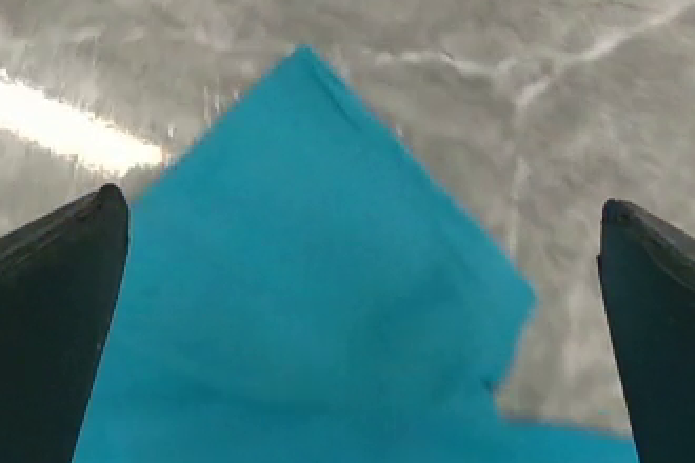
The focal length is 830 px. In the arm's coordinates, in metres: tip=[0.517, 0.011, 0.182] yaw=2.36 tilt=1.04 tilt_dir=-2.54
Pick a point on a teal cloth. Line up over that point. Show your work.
Teal cloth: at (295, 447)
Spot straight below the gripper: (243, 219)
Error right in the image ≈ 0.022 m
Error up in the image ≈ -0.084 m
Image right, in the arm's axes = (cos(yaw), sin(yaw)) = (cos(2.36), sin(2.36)) = (-0.710, 0.704)
Image up, in the arm's axes = (-sin(yaw), cos(yaw)) = (-0.704, -0.710)
Move = error right · image right + error up · image up = 0.022 · (-0.710, 0.704) + (-0.084) · (-0.704, -0.710) = (0.044, 0.075) m
Target = tip + move = (0.517, 0.011) + (0.044, 0.075) = (0.561, 0.086) m
Length of the move = √(0.044² + 0.075²) = 0.087 m
Lined up to begin with (within 0.02 m)? 0.087 ≥ 0.02, so no
